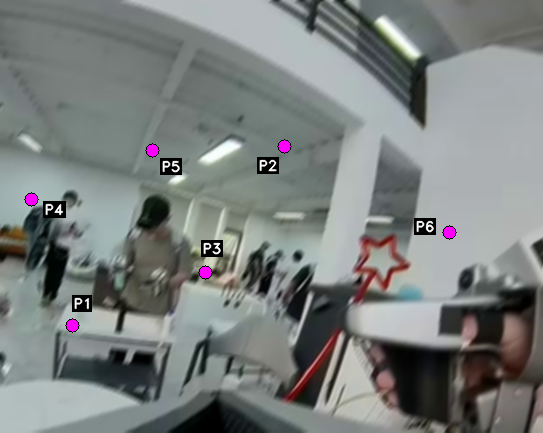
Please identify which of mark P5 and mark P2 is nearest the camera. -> Mark P2, I think.
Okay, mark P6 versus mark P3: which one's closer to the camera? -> It looks like mark P6 is nearer.
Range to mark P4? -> It's about 13.0 feet away.
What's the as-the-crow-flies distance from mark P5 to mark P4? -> Just about 8.9 feet.
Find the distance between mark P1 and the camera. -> About 3.6 feet.
